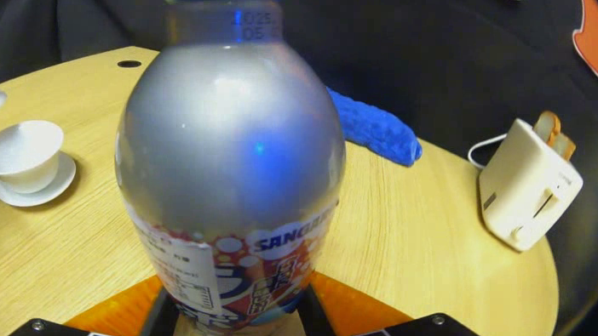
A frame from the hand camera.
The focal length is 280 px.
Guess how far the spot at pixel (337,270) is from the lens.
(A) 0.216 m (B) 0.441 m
(A) 0.216 m
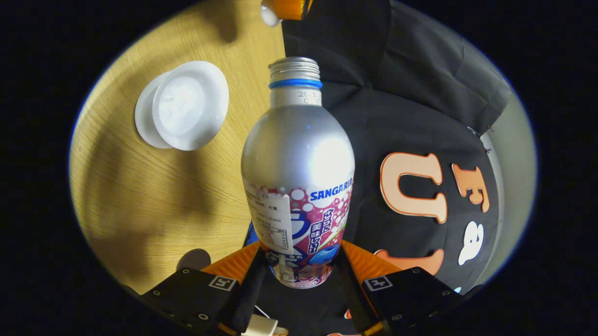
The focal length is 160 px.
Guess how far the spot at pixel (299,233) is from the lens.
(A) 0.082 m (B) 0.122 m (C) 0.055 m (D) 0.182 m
(A) 0.082 m
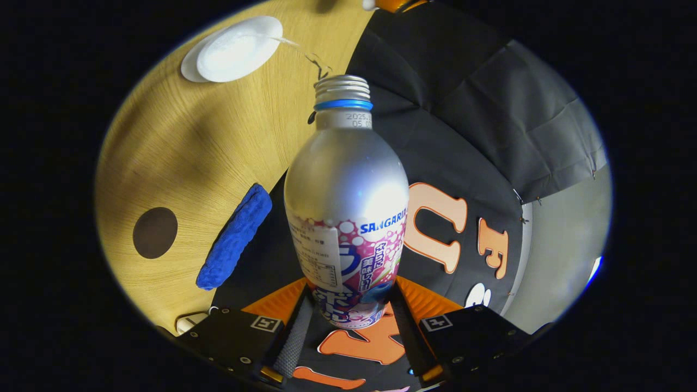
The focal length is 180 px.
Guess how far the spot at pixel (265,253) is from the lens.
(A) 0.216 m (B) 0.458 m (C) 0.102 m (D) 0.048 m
(B) 0.458 m
